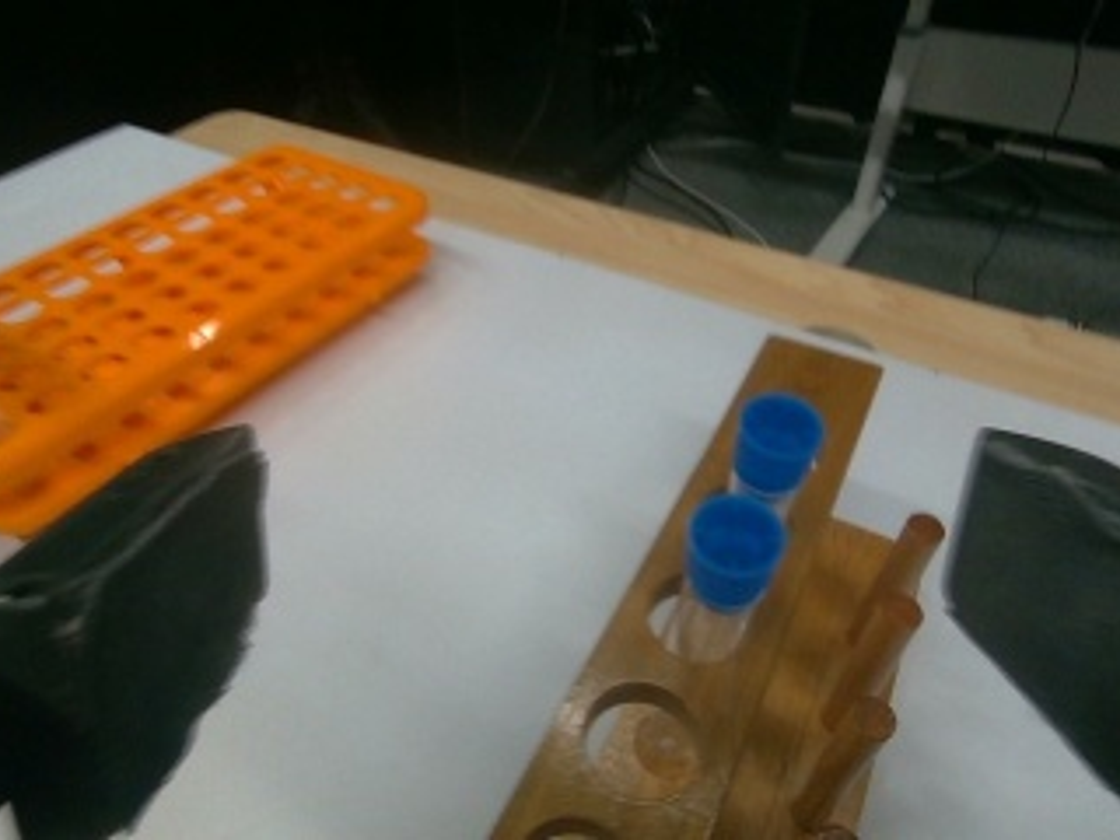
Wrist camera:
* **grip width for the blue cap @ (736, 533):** 0.6 inches.
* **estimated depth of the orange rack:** 12.5 inches.
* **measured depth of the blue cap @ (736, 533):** 5.2 inches.
